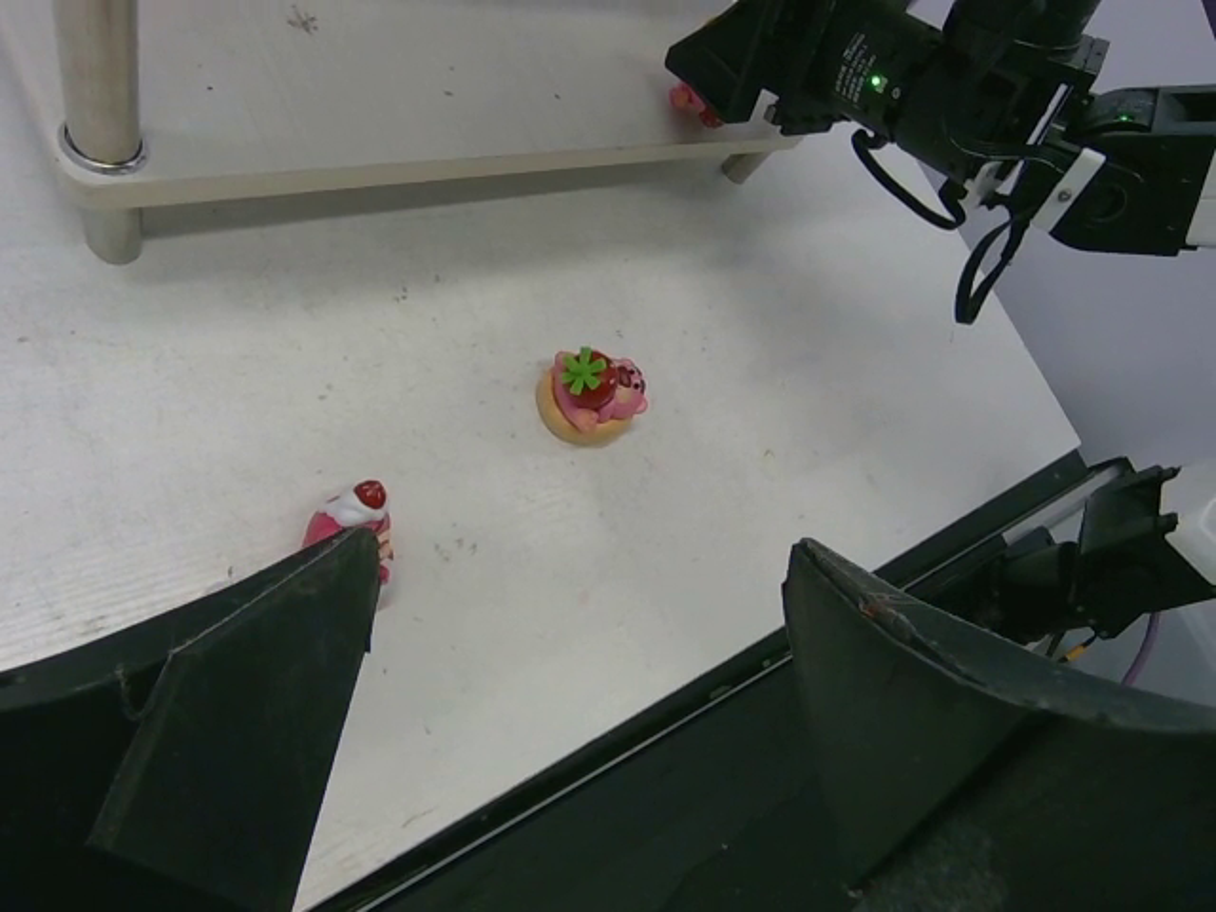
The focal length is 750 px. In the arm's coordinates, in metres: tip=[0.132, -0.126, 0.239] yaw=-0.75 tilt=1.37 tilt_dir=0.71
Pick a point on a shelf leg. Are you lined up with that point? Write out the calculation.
Shelf leg: at (86, 75)
Going straight down, the gripper lands at: (344, 700)
Error right in the picture ≈ -0.145 m
Error up in the picture ≈ 0.186 m
Picture right, in the arm's axes = (cos(yaw), sin(yaw)) = (cos(-0.75), sin(-0.75)) = (0.732, -0.682)
Picture up, in the arm's axes = (-sin(yaw), cos(yaw)) = (0.682, 0.732)
Move = error right × picture right + error up × picture up = -0.145 × (0.732, -0.682) + 0.186 × (0.682, 0.732) = (0.021, 0.235) m
Target = tip + move = (0.132, -0.126) + (0.021, 0.235) = (0.153, 0.109) m
Length of the move = √(0.021² + 0.235²) = 0.236 m
Lined up (within 0.02 m)? 0.236 ≥ 0.02, so no
